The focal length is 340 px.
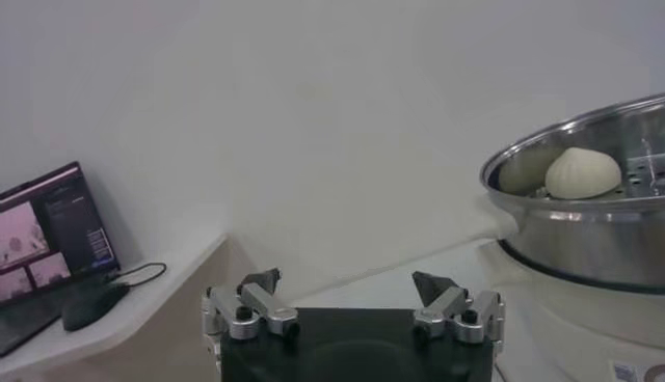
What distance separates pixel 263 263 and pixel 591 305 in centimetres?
61.9

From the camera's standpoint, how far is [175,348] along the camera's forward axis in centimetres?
84.9

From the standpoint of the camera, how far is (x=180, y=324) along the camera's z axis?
2.730ft

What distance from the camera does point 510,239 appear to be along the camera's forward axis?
33.8 cm

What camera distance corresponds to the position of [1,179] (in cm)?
81.5

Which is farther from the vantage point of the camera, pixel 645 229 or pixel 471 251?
pixel 471 251

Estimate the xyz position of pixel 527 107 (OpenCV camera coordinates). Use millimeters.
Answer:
(358, -164, 625)

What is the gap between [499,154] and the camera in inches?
17.13

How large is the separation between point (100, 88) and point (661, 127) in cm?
96.8

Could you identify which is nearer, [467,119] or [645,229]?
[645,229]

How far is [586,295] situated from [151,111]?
798 mm

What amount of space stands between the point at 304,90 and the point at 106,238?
0.565m

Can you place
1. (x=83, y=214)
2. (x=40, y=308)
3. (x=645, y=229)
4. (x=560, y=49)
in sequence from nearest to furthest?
1. (x=645, y=229)
2. (x=560, y=49)
3. (x=40, y=308)
4. (x=83, y=214)

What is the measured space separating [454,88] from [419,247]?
0.320m

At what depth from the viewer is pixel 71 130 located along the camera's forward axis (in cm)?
76.8

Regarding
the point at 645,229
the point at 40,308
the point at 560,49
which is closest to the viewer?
the point at 645,229

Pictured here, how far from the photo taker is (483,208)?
36.0cm

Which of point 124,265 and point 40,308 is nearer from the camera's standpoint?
point 40,308

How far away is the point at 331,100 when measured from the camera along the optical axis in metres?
0.677

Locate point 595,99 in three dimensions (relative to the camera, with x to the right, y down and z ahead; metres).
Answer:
(0.470, -0.174, 0.606)

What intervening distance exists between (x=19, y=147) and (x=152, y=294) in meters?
0.588

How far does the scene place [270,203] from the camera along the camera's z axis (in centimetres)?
74.1

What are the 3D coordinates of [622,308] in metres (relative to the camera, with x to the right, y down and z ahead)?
(0.224, 0.086, 0.262)
